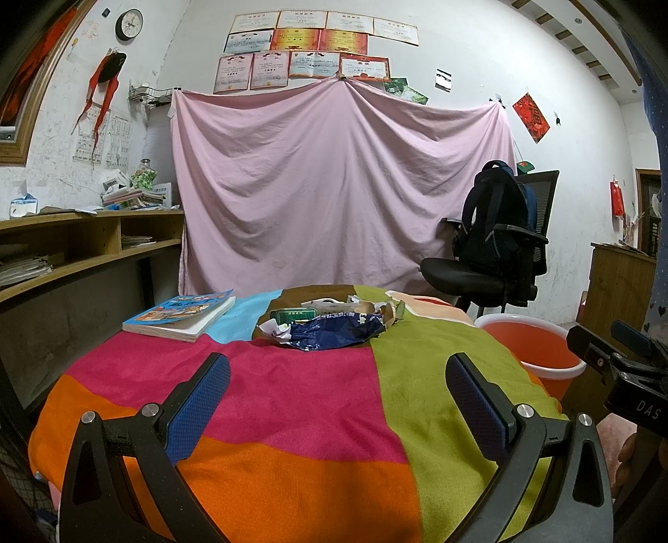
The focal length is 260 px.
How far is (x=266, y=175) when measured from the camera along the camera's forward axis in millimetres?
1065

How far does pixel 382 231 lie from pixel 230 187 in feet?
2.457

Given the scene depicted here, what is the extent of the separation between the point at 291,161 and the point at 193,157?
473 millimetres

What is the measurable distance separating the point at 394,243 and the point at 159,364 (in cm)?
114.9

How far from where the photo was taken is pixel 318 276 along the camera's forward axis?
1.233m

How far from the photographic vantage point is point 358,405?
0.621 ft

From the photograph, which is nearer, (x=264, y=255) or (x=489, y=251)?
(x=489, y=251)

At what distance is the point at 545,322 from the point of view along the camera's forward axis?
0.459 metres

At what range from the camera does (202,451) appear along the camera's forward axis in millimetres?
123

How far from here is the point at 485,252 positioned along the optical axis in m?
0.832

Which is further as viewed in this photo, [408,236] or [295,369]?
[408,236]

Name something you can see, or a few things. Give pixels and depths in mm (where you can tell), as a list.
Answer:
- dark backpack (497, 234)
- wooden shelf desk (84, 242)
- small green box (292, 315): 301 mm
- pink sheet (334, 188): 1145 mm
- blue book (180, 315): 336 mm
- colourful cloth (292, 409): 181 mm

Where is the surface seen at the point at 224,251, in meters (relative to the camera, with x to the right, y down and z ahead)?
(-0.517, -0.141, 1.106)

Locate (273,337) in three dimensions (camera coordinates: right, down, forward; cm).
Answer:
(-6.8, 6.0, 26.7)

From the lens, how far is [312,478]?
0.384 ft

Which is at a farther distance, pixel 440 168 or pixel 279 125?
pixel 440 168

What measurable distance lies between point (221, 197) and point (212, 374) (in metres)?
1.123

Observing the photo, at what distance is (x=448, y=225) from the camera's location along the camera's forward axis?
119.8cm
